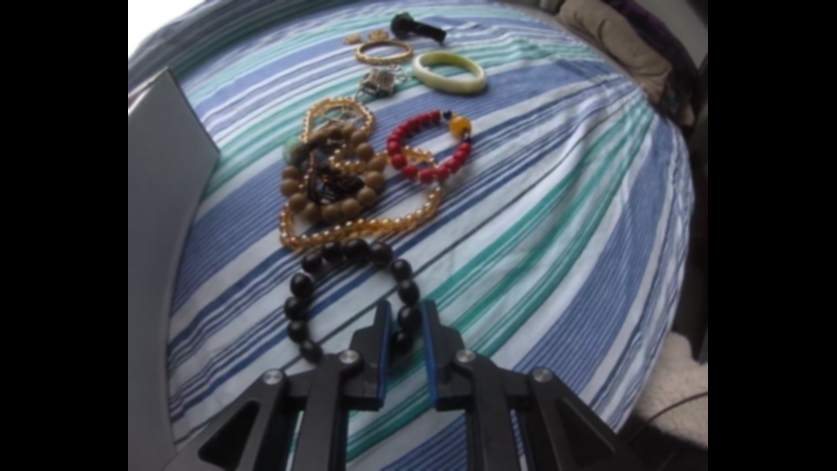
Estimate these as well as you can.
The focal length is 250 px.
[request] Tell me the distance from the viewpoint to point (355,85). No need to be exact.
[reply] about 20 centimetres
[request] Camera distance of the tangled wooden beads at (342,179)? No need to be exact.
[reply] about 15 centimetres
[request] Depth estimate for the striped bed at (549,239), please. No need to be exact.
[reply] about 15 centimetres
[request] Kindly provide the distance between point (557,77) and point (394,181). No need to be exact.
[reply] about 31 centimetres
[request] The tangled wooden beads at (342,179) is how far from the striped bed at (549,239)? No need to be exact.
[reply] about 14 centimetres
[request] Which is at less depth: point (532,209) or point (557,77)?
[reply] point (532,209)
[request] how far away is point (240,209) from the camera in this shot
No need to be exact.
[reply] about 14 centimetres
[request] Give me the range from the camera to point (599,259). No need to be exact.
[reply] about 15 centimetres
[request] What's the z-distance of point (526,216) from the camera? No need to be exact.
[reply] about 16 centimetres
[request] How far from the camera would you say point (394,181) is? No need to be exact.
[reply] about 16 centimetres
